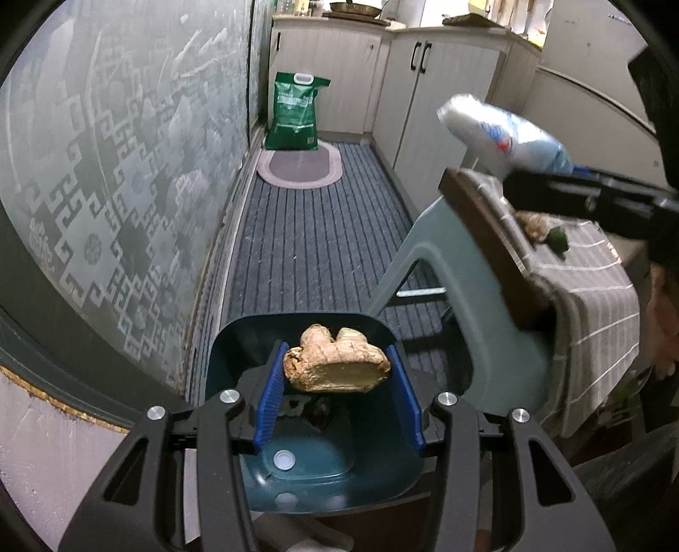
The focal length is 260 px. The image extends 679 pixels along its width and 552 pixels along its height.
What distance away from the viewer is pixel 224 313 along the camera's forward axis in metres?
0.577

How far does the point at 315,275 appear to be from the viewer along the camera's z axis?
2.332 ft

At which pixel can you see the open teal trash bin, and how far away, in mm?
(238, 339), 301 mm

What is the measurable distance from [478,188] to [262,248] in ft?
2.123

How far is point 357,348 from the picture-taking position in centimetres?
10.8

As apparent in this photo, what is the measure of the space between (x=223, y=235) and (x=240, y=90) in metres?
0.473

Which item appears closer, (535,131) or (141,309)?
(535,131)

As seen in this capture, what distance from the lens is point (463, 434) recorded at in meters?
0.059

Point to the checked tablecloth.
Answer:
(594,289)

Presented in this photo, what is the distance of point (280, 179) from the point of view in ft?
3.259

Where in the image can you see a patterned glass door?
(106, 169)

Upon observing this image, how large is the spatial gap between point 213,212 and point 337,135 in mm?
1038

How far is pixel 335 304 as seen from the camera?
0.661 m

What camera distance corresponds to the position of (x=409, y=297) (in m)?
0.512

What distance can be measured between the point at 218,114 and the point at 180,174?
0.817 feet

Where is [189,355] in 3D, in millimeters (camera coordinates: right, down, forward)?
(-258, 129, 389)

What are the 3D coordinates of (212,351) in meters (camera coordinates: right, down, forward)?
(-0.136, 0.077, 0.255)

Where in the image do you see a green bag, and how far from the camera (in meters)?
(294, 113), 1.055 meters

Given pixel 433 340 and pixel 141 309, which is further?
pixel 433 340

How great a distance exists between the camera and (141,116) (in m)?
0.193

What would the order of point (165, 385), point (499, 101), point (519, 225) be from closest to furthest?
point (519, 225) → point (165, 385) → point (499, 101)
